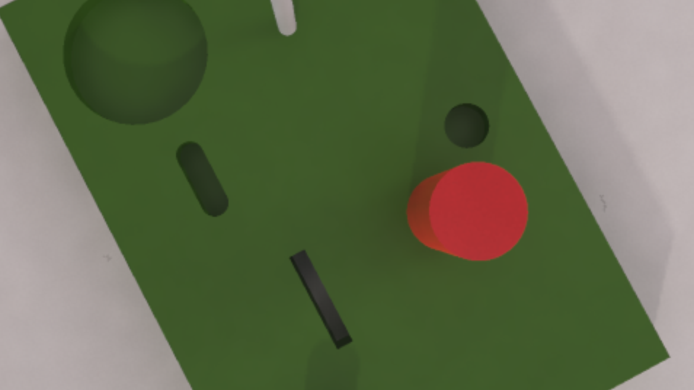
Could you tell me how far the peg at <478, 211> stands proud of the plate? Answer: 6 cm
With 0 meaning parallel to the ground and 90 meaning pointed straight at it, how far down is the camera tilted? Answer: 88°
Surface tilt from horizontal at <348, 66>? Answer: 0°
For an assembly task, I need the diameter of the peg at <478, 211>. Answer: 2 cm
